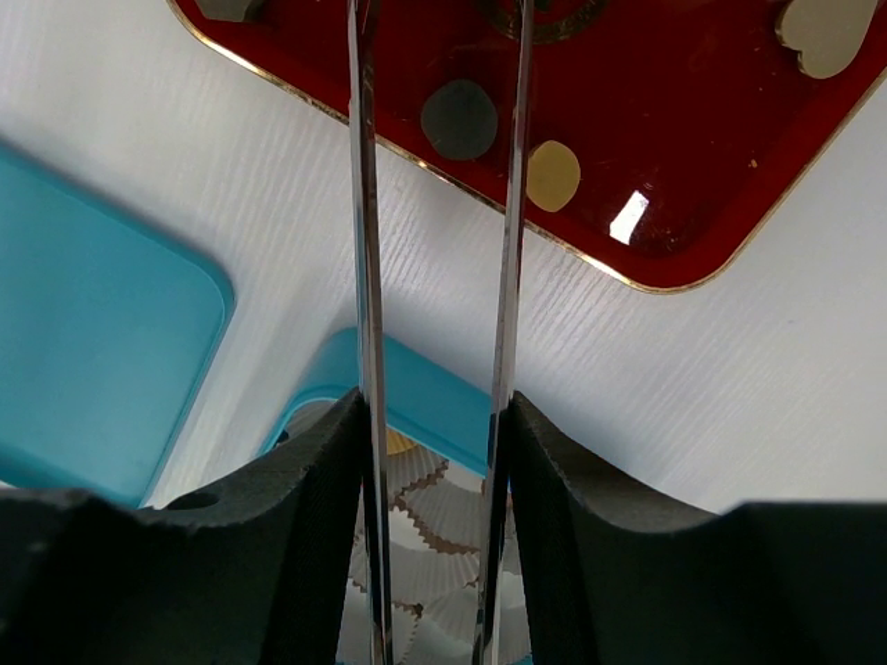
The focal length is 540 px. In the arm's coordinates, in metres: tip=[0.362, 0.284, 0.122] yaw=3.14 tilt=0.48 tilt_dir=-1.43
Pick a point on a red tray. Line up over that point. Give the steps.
Red tray: at (690, 118)
Where the gripper would land: (456, 282)
Offset right in the picture ≈ 0.089 m
Offset up in the picture ≈ 0.070 m
Picture right, in the arm's axes = (cos(yaw), sin(yaw)) = (cos(3.14), sin(3.14)) = (-1.000, 0.002)
Picture up, in the arm's axes = (-sin(yaw), cos(yaw)) = (-0.002, -1.000)
Move = offset right × picture right + offset up × picture up = 0.089 × (-1.000, 0.002) + 0.070 × (-0.002, -1.000) = (-0.089, -0.070) m
New position = tip + move = (0.362, 0.284) + (-0.089, -0.070) = (0.273, 0.214) m
Length of the move = √((-0.089)² + (-0.070)²) = 0.113 m
Lined up before moving (within 0.02 m)? 0.113 ≥ 0.02, so no
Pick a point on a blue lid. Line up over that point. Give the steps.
Blue lid: at (115, 315)
Where the gripper would land: (456, 282)
Offset right in the picture ≈ -0.168 m
Offset up in the picture ≈ -0.021 m
Picture right, in the arm's axes = (cos(yaw), sin(yaw)) = (cos(3.14), sin(3.14)) = (-1.000, 0.002)
Picture up, in the arm's axes = (-sin(yaw), cos(yaw)) = (-0.002, -1.000)
Move = offset right × picture right + offset up × picture up = -0.168 × (-1.000, 0.002) + (-0.021) × (-0.002, -1.000) = (0.168, 0.021) m
New position = tip + move = (0.362, 0.284) + (0.168, 0.021) = (0.530, 0.305) m
Length of the move = √(0.168² + 0.021²) = 0.169 m
Lined up before moving (within 0.02 m)? 0.169 ≥ 0.02, so no
